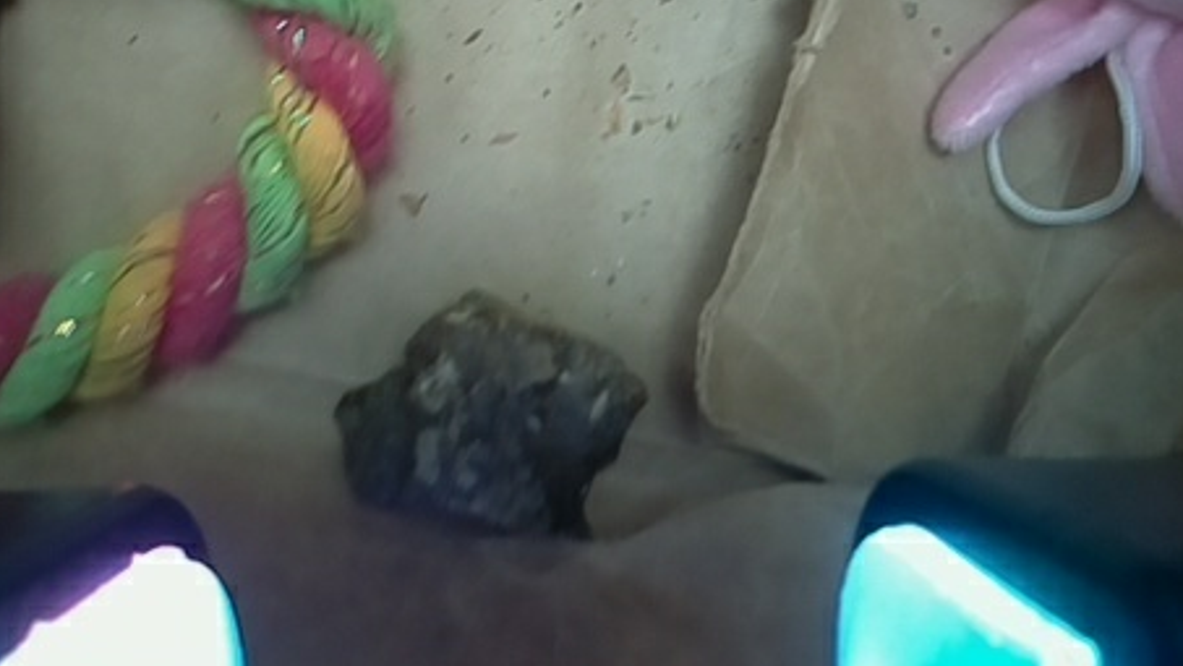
**Question:** Quick check: width of the rock at (489, 432)? A rough figure will do.
**Answer:** approximately 32 mm

**Question:** What's the distance from my viewpoint to the rock at (489, 432)? A rough figure will do.
**Answer:** approximately 112 mm

